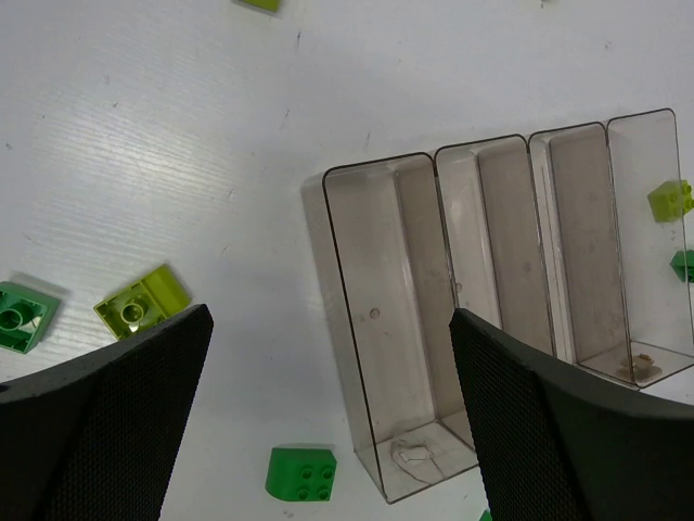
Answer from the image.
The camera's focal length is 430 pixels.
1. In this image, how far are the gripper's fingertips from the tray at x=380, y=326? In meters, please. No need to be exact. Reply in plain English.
My estimate: 0.20 m.
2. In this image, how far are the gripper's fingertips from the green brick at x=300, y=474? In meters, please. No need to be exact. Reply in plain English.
My estimate: 0.21 m.
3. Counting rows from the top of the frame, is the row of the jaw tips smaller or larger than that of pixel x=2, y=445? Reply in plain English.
The row number is smaller for the jaw tips.
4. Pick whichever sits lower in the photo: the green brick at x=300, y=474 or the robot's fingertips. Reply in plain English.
In the photo, the green brick at x=300, y=474 appears lower than the robot's fingertips.
